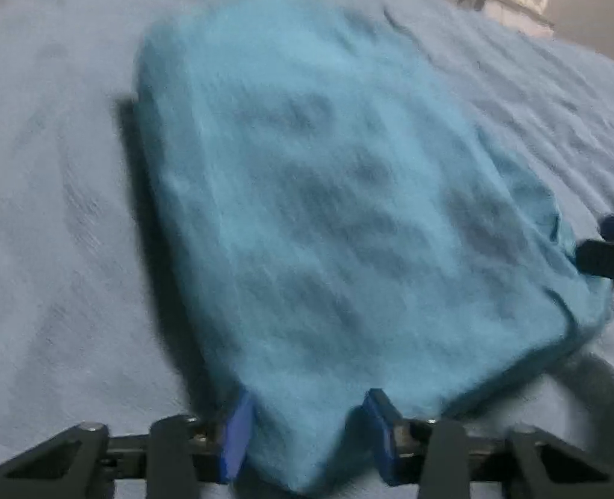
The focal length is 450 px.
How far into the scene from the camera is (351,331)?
20.3 cm

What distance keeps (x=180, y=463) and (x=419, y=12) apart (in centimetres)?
100.3

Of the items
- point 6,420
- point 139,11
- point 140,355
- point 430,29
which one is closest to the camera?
point 6,420

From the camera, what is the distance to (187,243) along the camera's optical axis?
0.219 m

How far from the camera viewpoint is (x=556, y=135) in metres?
0.626

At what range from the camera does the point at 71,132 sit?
0.340 metres

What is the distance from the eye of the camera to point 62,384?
207 mm

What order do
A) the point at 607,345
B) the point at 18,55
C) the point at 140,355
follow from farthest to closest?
the point at 18,55 > the point at 607,345 > the point at 140,355

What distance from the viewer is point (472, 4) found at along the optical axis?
1718 mm

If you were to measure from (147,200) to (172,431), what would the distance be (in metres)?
0.245

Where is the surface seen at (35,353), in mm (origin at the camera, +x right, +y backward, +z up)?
(-151, -211, -54)

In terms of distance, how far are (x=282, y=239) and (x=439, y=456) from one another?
0.493 feet

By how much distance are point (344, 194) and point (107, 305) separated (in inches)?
5.99

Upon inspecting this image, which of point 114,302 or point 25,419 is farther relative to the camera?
point 114,302

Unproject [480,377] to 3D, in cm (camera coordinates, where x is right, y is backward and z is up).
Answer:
(8.7, -20.5, -6.2)

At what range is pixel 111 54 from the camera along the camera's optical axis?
1.583 feet

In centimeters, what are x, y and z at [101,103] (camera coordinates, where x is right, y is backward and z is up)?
(-19.6, -38.3, 14.4)

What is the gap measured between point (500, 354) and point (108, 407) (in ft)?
0.680

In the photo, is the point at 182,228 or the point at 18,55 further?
the point at 18,55

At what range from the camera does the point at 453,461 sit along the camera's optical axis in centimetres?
8.1

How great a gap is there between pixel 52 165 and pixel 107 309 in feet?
0.456

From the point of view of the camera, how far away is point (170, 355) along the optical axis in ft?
0.782

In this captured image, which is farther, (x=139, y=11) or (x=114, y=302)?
(x=139, y=11)
